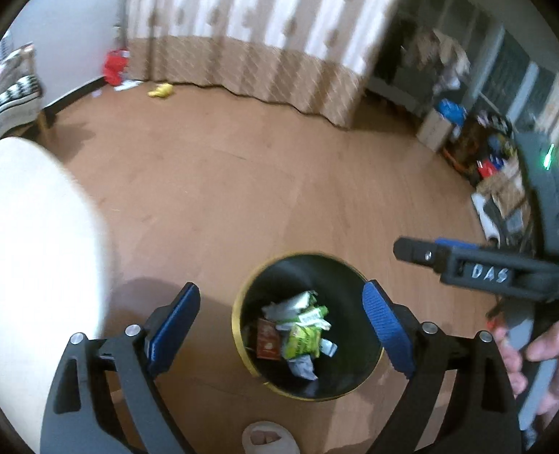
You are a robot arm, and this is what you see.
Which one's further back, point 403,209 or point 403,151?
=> point 403,151
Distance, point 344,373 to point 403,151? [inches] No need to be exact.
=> about 65 inches
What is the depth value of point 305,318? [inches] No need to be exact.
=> about 17 inches
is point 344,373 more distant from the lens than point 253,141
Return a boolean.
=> false
